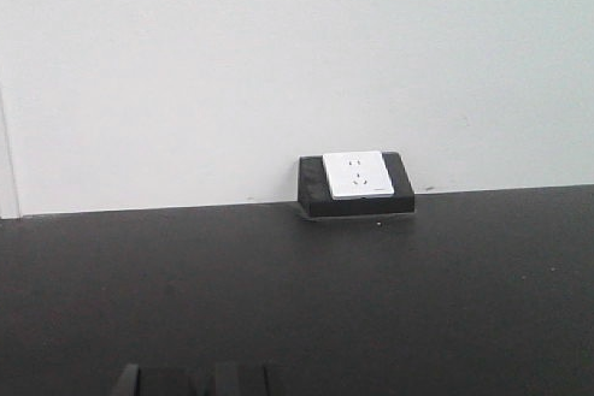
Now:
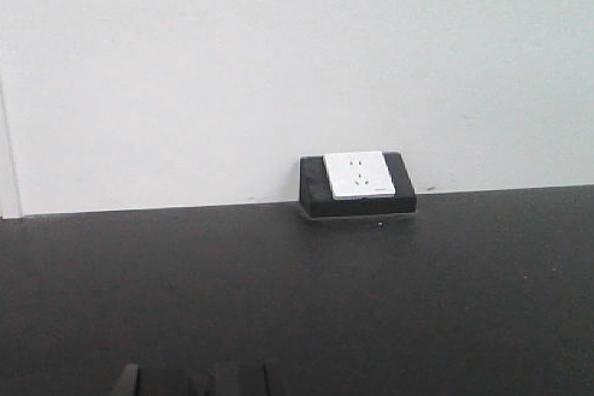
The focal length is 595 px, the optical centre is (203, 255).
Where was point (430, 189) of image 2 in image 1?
[429, 189]
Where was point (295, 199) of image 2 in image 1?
[294, 199]
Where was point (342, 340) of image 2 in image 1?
[341, 340]
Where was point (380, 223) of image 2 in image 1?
[378, 223]
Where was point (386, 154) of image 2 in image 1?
[385, 154]
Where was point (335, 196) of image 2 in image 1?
[334, 196]
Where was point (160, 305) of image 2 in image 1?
[159, 305]
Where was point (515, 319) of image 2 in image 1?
[513, 319]
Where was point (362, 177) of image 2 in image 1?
[360, 177]
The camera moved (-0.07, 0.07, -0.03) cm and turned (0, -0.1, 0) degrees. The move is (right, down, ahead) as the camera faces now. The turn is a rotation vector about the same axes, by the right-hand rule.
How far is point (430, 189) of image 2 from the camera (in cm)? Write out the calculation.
In image 1: (429, 189)
Lens distortion: small
Without the rotation = (429, 189) rotated by (0, 0.1, 0) degrees = (430, 189)
Parallax in x = 430 - 430 = 0 px, too small to triangulate
Depth by eye ~ 91.0 cm
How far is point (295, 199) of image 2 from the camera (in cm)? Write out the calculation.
In image 1: (294, 199)
Lens distortion: small
Without the rotation = (294, 199) rotated by (0, 0.1, 0) degrees = (295, 199)
Parallax in x = 295 - 295 = 0 px, too small to triangulate
Depth by eye ~ 89.4 cm
